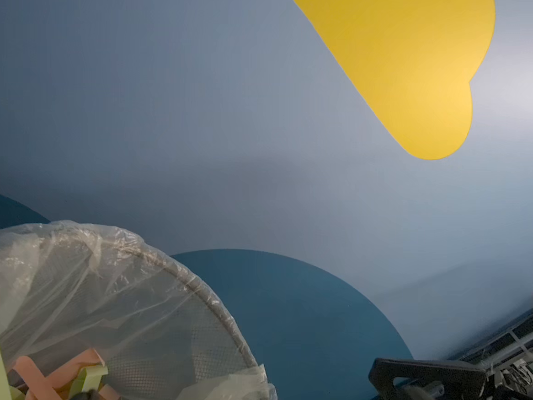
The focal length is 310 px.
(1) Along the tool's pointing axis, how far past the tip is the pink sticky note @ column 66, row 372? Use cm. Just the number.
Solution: 14.3
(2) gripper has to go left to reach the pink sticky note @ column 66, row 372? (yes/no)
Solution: yes
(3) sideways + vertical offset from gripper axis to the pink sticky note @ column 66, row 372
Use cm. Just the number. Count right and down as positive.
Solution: [-18.3, 18.0]
